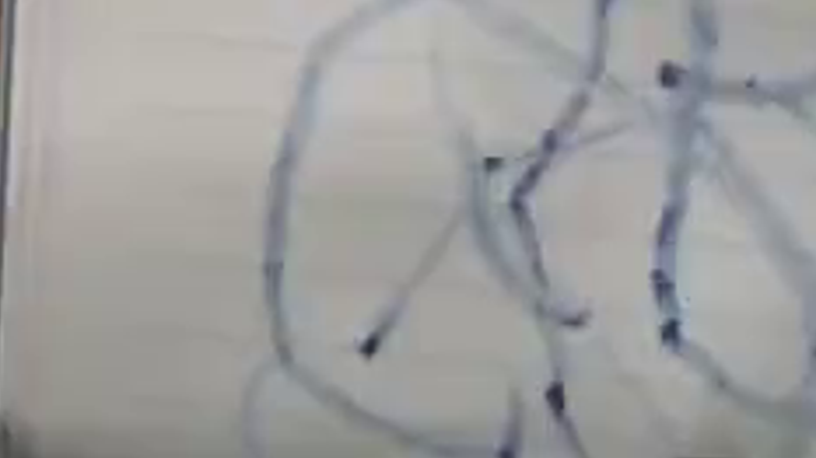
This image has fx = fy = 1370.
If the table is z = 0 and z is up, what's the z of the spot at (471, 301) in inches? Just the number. 0.0
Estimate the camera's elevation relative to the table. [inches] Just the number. 5.8
